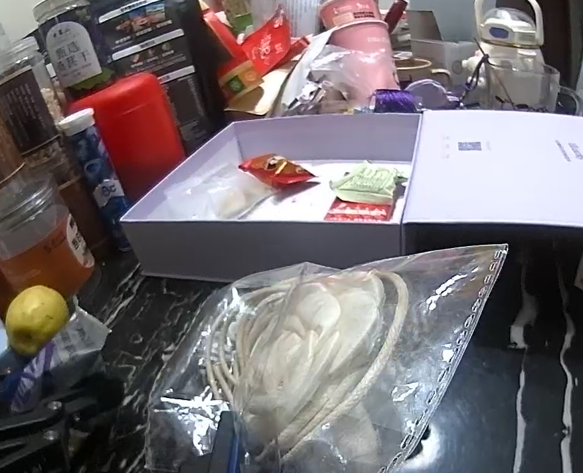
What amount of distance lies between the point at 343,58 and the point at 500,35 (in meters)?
0.217

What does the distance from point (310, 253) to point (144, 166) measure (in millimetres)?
212

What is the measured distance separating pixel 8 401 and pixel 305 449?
0.189 meters

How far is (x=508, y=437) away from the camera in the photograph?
0.548 feet

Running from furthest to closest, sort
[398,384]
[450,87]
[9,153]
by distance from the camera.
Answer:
[450,87] > [9,153] > [398,384]

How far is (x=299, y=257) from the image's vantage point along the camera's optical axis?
272 millimetres

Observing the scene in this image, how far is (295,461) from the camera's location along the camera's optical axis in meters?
0.079

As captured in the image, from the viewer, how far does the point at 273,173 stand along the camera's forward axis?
39.6 centimetres

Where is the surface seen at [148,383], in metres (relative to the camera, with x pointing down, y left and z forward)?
(0.092, 0.092, 0.239)

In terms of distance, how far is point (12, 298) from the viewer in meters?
0.321

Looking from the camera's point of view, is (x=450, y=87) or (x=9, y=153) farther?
(x=450, y=87)

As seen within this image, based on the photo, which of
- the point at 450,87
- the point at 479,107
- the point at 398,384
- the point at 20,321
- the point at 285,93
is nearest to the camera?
the point at 398,384

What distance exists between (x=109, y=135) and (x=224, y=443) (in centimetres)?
34.1

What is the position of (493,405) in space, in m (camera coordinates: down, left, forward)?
(0.084, -0.110, 0.185)

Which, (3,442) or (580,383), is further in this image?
(580,383)

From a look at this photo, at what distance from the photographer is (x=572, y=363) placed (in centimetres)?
19.4

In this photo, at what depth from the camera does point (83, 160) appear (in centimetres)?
33.4

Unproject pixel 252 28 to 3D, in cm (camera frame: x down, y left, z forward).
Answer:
(-36.8, 6.0, 64.9)

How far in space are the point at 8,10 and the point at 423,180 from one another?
1.787 feet

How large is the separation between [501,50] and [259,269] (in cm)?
42.8

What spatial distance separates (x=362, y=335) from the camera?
9.1cm

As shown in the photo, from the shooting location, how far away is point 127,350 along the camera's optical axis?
0.268m

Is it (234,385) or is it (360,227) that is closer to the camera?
(234,385)
